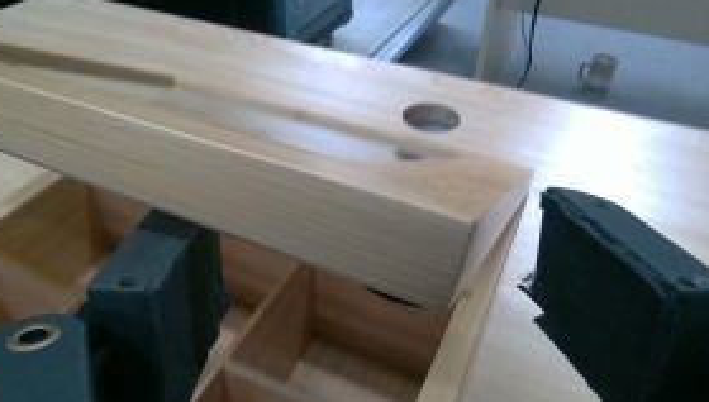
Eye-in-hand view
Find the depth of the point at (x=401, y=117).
It's about 471mm away.
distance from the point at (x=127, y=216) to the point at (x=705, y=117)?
~1923mm
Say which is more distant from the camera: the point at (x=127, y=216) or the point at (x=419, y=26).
The point at (x=419, y=26) is further.
